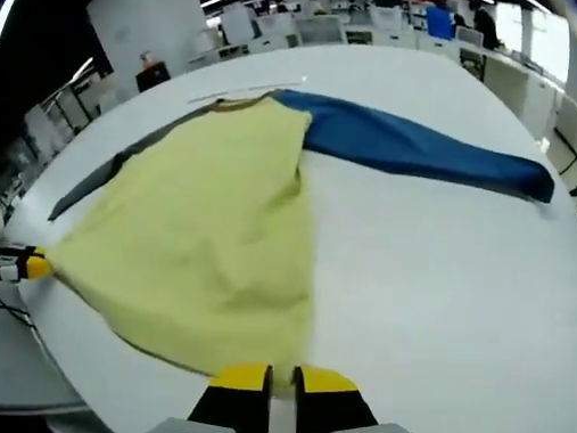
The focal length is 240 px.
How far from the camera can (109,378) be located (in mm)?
114

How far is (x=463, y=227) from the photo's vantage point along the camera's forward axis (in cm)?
15.1

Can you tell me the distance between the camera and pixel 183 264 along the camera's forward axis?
6.76 inches

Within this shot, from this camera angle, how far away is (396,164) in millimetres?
207

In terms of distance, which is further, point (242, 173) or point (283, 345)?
point (242, 173)

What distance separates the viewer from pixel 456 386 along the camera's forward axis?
3.25 inches

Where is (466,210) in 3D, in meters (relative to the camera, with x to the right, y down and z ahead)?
(0.146, -0.011, 0.161)

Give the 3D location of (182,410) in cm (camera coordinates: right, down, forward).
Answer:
(-6.3, 11.3, 9.9)

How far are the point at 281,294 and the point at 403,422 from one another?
105mm

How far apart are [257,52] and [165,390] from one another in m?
2.561

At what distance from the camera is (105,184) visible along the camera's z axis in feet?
1.126

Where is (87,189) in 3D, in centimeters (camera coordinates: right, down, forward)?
(-39.4, -7.2, 35.5)

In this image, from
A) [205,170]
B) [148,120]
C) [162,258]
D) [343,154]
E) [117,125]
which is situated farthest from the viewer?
[117,125]

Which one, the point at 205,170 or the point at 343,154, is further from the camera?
the point at 205,170

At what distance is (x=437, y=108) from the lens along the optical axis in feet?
0.961

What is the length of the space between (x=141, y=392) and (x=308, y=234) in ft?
0.543

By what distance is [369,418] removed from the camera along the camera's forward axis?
0.053 m

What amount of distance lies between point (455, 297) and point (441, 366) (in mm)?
44

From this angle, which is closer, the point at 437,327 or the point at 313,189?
the point at 437,327

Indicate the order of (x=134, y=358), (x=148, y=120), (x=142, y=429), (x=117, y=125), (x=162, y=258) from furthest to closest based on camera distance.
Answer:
(x=117, y=125), (x=148, y=120), (x=162, y=258), (x=134, y=358), (x=142, y=429)

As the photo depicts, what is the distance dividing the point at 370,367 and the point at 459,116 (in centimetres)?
35.8

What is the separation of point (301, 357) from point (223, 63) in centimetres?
118.6

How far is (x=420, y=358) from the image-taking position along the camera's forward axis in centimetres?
10.0
